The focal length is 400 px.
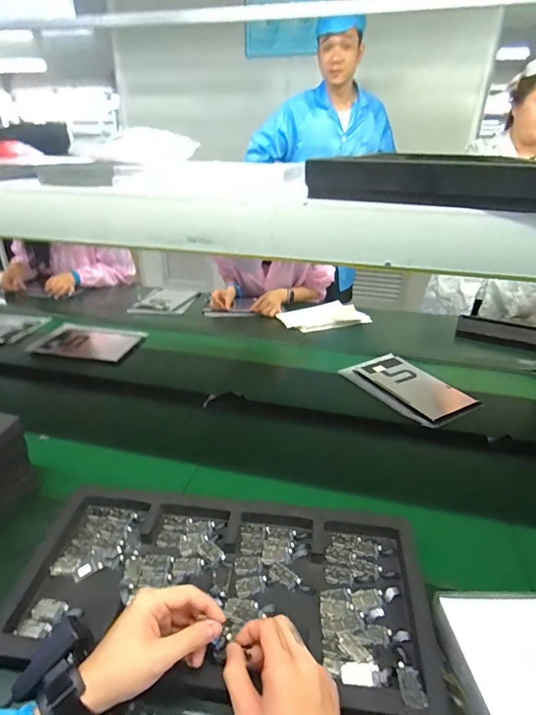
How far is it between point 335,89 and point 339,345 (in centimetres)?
108.3

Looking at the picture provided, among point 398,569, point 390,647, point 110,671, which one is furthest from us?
point 398,569

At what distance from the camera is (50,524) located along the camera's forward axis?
0.551 metres

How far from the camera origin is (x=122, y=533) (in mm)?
562

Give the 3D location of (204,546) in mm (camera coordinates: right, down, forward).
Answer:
(-87, 256, 544)

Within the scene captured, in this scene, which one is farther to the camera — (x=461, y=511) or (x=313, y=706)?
(x=461, y=511)

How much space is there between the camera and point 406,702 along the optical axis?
0.389 meters

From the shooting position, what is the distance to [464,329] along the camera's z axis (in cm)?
122.7

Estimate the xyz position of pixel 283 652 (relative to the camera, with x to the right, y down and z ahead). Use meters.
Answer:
(0.014, 0.267, 0.363)

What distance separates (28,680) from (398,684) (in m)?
0.360

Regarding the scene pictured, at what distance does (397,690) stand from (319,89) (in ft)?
6.153

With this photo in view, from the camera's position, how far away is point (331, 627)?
0.460 metres

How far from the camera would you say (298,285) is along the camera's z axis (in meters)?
1.441

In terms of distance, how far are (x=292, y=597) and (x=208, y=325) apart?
93.3cm

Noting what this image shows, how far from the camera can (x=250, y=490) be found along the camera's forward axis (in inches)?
25.98

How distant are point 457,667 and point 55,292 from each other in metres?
1.492

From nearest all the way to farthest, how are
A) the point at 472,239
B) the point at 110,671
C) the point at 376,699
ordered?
the point at 472,239, the point at 110,671, the point at 376,699

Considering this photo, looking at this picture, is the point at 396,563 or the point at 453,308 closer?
the point at 396,563

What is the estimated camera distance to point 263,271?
1426mm

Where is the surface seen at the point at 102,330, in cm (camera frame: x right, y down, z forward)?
(-48.9, -8.0, 119.1)

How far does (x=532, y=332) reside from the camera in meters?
1.194

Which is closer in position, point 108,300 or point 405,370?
point 405,370

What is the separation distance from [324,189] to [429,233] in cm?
9.6
